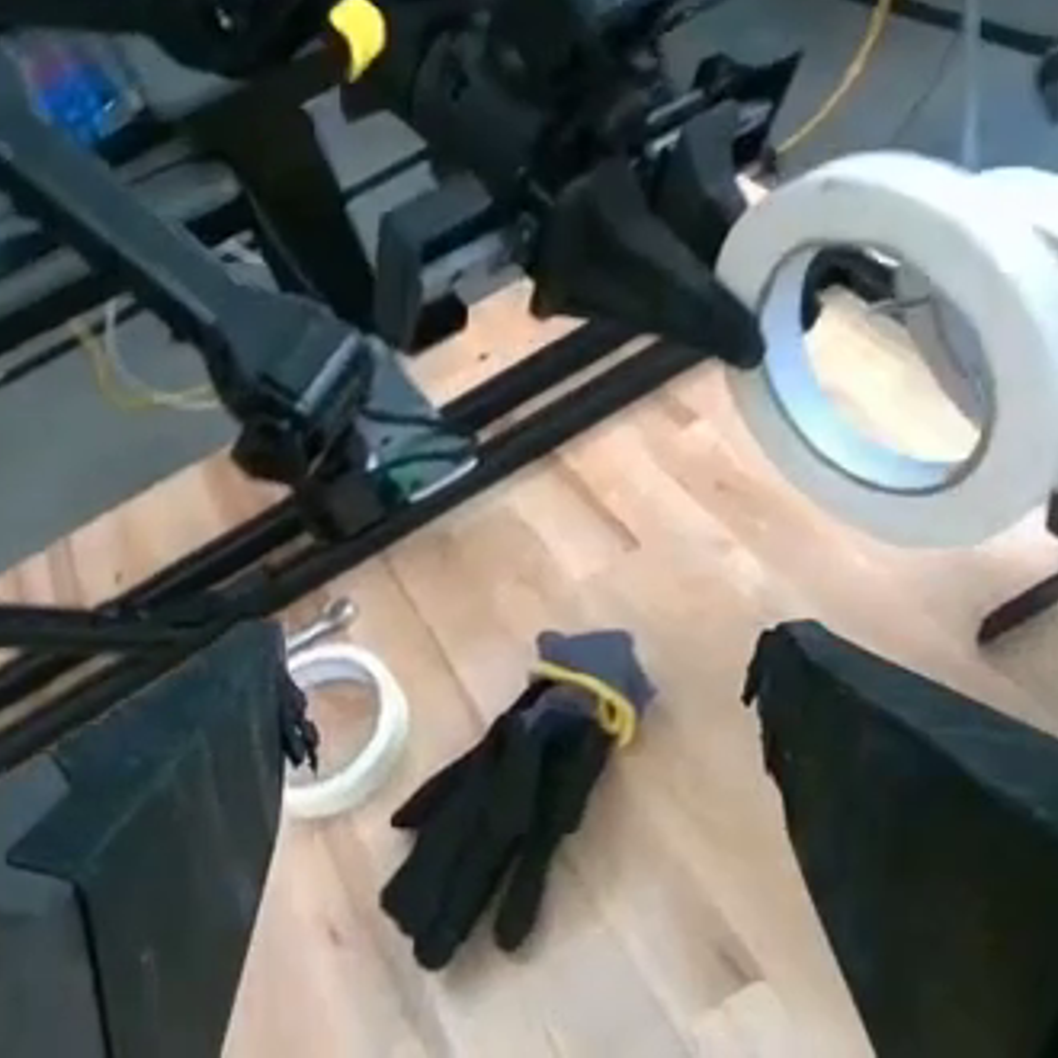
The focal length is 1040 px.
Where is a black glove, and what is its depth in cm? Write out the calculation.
Location: (492, 815)
Endpoints: (418, 959), (582, 636)
Apparent size = sqrt((582 - 418)**2 + (959 - 636)**2) = 362 px
Real size ~ 17.1 cm
Depth = focal length * real size / apparent size = 1040 * 17.1 / 362 = 49.1 cm
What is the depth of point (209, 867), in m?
0.078
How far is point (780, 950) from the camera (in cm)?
44.0
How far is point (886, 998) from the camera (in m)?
0.081
